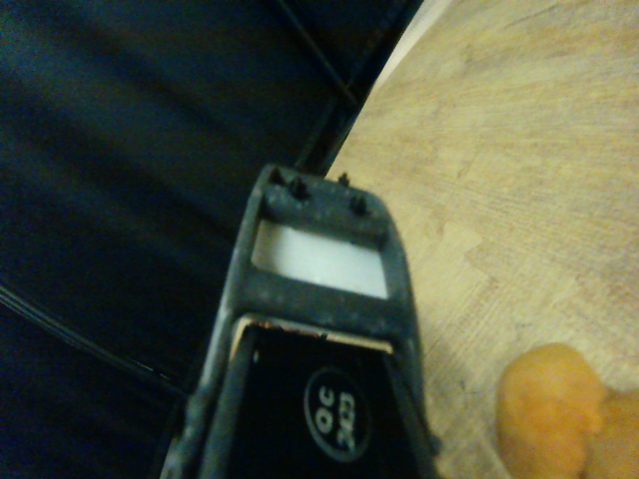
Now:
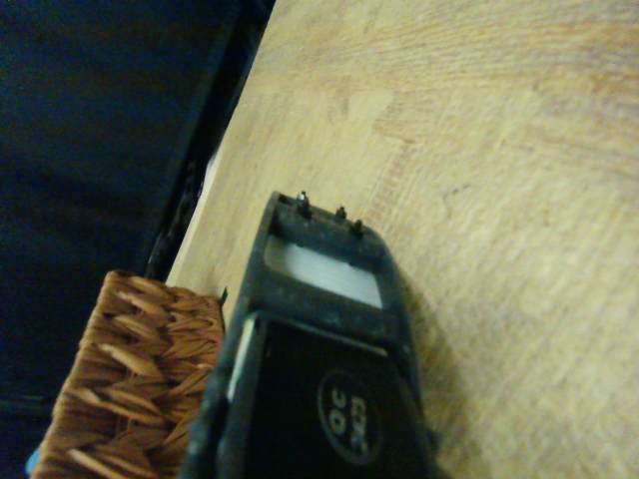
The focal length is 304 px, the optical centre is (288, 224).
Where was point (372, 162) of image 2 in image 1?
[464, 282]
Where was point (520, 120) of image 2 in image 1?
[565, 295]
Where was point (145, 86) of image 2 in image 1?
[256, 153]
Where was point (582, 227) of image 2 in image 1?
[590, 368]
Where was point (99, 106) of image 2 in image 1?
[221, 166]
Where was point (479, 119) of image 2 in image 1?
[541, 284]
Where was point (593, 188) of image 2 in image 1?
[597, 349]
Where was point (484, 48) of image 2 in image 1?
[548, 237]
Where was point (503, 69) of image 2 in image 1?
[558, 258]
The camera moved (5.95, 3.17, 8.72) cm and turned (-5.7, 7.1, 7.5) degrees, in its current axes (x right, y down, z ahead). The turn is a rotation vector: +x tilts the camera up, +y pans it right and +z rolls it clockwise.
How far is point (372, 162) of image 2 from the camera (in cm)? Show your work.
Match in image 1: (464, 282)
Lens distortion: small
Without the rotation = (464, 282) rotated by (5.7, -7.1, -7.5) degrees = (419, 229)
Disparity in y = 229 - 162 = 67 px
Pixels from centre = 229 - 224 = 5 px
Depth = (focal length · move down - pixels from centre · move ahead) / disparity = (304 · 3.17 - 5 · 8.72) / 67 = (963.68 - 43.6) / 67 = 920.08 / 67 = 13.7 cm
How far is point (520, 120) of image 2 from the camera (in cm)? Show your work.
Match in image 1: (565, 295)
Lens distortion: too large to triangulate
Depth ≈ 8.4 cm
